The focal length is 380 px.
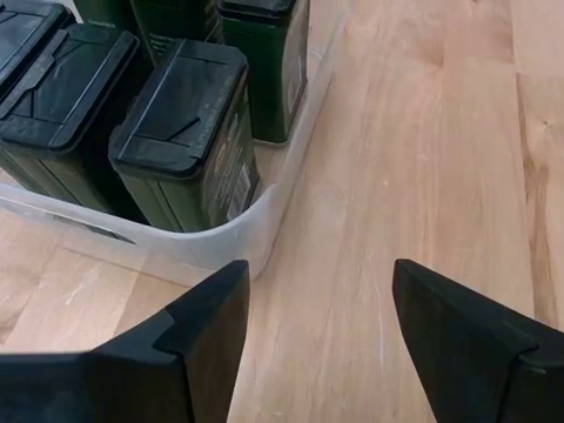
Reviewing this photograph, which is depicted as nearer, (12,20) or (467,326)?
(467,326)

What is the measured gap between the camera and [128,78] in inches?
5.36

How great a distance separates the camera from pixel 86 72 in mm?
130

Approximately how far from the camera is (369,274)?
0.603 ft

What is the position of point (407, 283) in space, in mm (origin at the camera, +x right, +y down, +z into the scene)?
(31, 18, 93)

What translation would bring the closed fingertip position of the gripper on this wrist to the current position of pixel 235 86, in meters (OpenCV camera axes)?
(-0.026, -0.062, 0.019)

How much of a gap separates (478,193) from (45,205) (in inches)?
7.88

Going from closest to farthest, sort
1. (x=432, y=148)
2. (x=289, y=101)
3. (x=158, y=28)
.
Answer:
(x=158, y=28) → (x=289, y=101) → (x=432, y=148)

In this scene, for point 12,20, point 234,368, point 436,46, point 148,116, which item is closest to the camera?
point 234,368

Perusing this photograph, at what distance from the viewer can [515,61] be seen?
255 mm

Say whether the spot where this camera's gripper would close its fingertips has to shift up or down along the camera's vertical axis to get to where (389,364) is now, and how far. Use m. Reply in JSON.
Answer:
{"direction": "down", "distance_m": 0.046}

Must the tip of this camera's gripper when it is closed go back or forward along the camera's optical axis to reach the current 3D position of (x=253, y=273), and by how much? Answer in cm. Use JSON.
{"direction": "forward", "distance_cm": 6.7}

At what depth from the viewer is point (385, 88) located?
0.800ft

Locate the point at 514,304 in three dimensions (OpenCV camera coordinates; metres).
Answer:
(0.108, 0.044, 0.175)

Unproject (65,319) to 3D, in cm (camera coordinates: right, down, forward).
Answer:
(-10.1, 5.0, 17.5)

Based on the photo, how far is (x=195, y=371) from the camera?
0.067m

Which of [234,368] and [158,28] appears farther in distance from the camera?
[158,28]

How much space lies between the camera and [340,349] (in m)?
0.167

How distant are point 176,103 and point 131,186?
0.031m

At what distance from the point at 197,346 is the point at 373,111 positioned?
0.659 ft

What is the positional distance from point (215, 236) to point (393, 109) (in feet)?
0.555

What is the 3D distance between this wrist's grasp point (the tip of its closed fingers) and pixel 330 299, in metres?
0.073

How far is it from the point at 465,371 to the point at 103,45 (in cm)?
14.8

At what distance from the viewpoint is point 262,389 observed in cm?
15.9

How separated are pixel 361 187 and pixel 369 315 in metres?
0.070

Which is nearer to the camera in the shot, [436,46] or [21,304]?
[21,304]

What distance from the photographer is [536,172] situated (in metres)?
0.211
